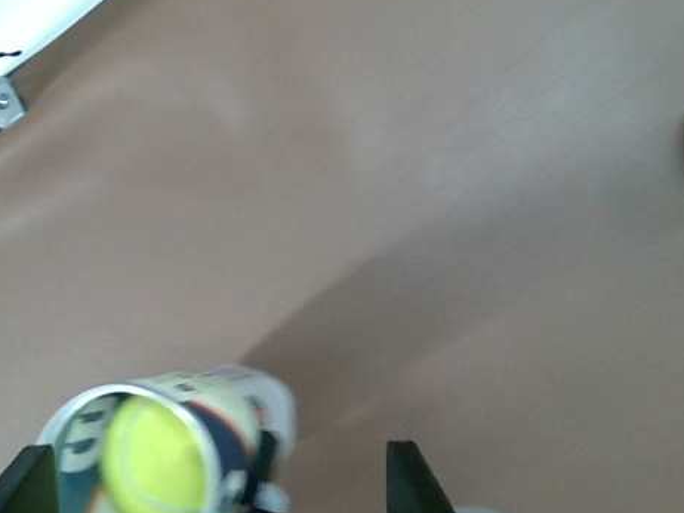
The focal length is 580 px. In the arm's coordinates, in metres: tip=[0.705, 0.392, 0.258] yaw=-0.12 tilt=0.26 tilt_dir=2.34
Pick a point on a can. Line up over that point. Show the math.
Can: at (243, 405)
Going straight down, the gripper lands at: (313, 340)
Error right in the image ≈ -0.021 m
Error up in the image ≈ -0.014 m
Image right, in the arm's axes = (cos(yaw), sin(yaw)) = (cos(-0.12), sin(-0.12)) = (0.993, -0.120)
Image up, in the arm's axes = (-sin(yaw), cos(yaw)) = (0.120, 0.993)
Move = error right × image right + error up × image up = -0.021 × (0.993, -0.120) + (-0.014) × (0.120, 0.993) = (-0.023, -0.011) m
Target = tip + move = (0.705, 0.392) + (-0.023, -0.011) = (0.682, 0.381) m
Distance to move = √((-0.023)² + (-0.011)²) = 0.025 m
Lined up before moving (within 0.02 m)? 0.025 ≥ 0.02, so no
